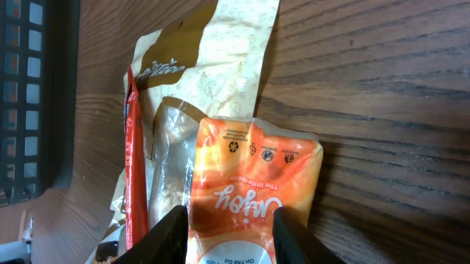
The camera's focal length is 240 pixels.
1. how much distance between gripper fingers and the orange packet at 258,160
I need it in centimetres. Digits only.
2.5
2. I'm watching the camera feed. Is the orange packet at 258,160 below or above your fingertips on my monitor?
above
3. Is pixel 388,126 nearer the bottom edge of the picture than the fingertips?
no
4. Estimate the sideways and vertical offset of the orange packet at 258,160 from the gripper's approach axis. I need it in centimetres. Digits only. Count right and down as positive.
1.0, -2.2
